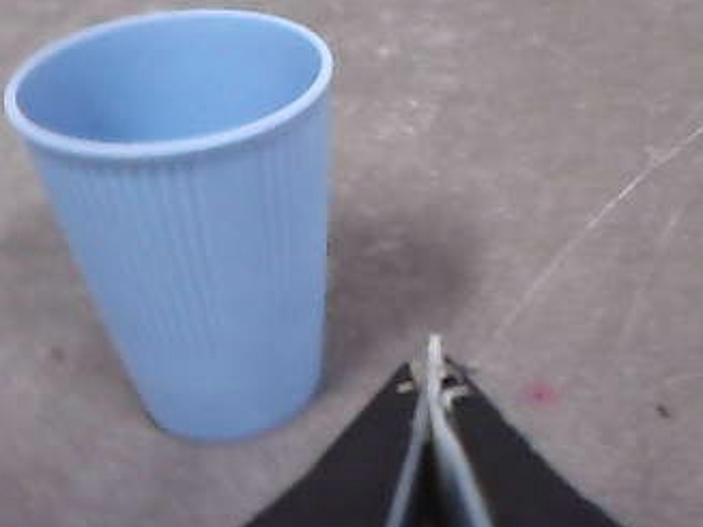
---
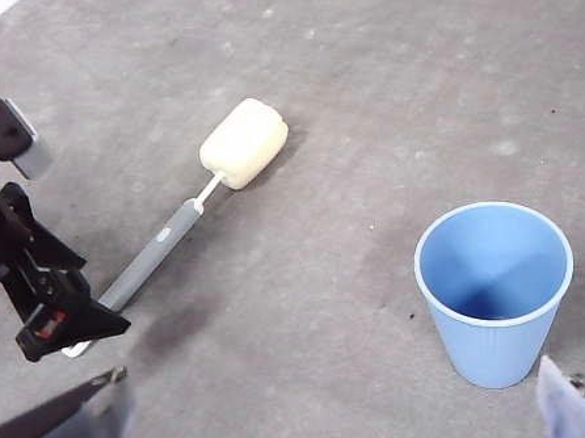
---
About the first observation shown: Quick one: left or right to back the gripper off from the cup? Right
